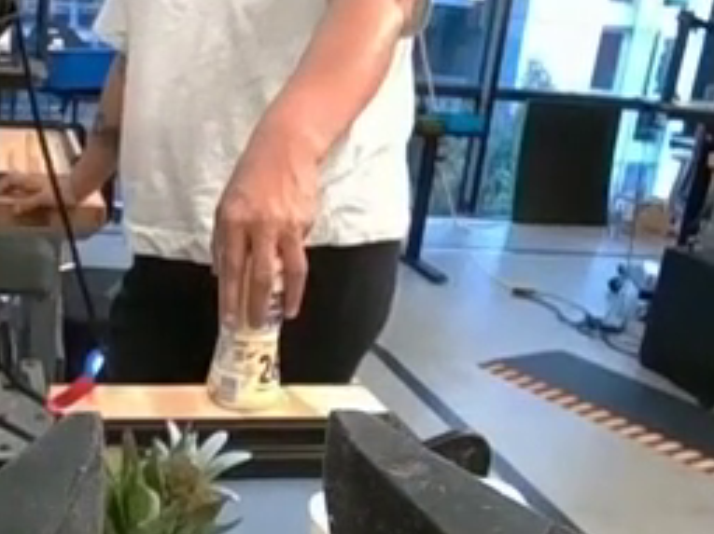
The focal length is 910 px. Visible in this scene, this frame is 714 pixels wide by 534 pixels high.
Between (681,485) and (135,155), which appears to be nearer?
(135,155)

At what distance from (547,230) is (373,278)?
426.4cm

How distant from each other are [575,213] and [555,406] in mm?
2291

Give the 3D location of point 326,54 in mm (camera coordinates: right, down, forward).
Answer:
(-31, -193, 853)

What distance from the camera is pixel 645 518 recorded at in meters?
2.466

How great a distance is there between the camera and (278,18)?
105.7 cm

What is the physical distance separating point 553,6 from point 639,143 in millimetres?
857

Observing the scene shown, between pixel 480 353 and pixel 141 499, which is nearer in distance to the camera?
pixel 141 499

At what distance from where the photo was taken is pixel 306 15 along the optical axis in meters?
1.051

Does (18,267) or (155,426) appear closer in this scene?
(18,267)

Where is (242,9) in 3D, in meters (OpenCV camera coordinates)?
(-0.134, -0.297, 1.065)

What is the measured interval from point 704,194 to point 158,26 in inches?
129.06

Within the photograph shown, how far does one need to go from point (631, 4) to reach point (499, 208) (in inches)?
47.14

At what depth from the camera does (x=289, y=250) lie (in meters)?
0.726

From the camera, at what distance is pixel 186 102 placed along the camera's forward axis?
1.119 meters

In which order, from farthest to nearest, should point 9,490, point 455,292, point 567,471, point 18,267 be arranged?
point 455,292 → point 567,471 → point 18,267 → point 9,490

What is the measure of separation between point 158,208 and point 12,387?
56.0cm

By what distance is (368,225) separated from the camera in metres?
1.120

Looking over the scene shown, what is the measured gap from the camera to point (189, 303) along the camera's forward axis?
1203 millimetres

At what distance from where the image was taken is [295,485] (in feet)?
2.307

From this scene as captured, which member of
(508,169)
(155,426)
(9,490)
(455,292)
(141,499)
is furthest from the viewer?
(508,169)

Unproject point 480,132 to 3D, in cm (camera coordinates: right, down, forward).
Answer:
(60.2, -68.9, 500.6)

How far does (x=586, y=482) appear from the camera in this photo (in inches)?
102.76
